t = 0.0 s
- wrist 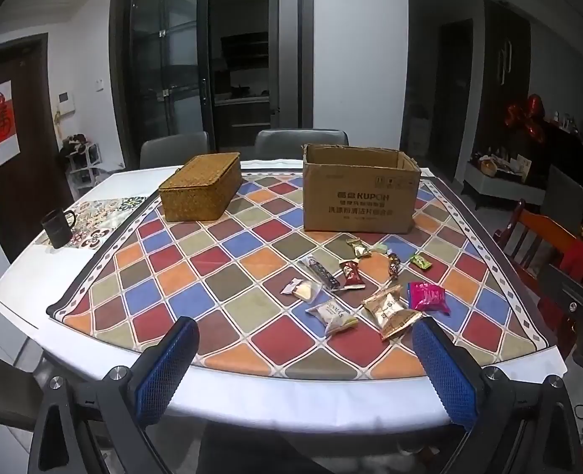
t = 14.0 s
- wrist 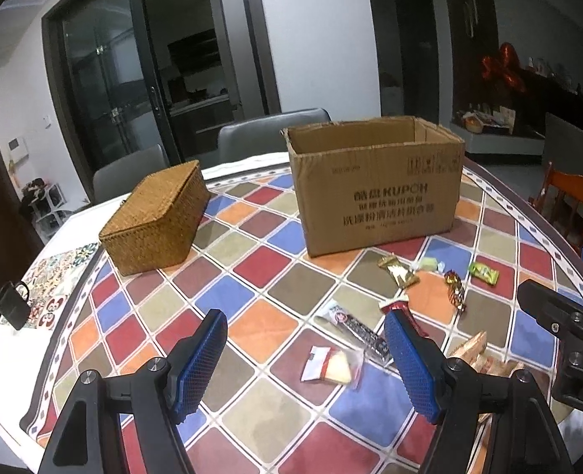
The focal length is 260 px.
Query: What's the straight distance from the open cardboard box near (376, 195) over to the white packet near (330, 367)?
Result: 20.8 cm
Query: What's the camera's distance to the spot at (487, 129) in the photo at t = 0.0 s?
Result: 195.3 cm
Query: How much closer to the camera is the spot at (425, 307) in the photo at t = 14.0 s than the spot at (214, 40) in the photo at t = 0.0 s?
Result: 256.4 cm
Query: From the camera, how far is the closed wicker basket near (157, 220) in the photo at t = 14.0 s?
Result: 35.8 cm
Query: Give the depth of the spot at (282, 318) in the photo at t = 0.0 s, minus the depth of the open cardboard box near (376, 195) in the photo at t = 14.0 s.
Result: 6.2 cm
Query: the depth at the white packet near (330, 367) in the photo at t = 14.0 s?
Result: 22.4 cm
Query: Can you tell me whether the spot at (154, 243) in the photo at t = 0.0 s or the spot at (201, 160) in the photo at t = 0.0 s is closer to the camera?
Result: the spot at (154, 243) in the photo at t = 0.0 s
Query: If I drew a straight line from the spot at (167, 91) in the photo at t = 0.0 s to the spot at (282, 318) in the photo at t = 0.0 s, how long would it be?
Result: 194.6 cm
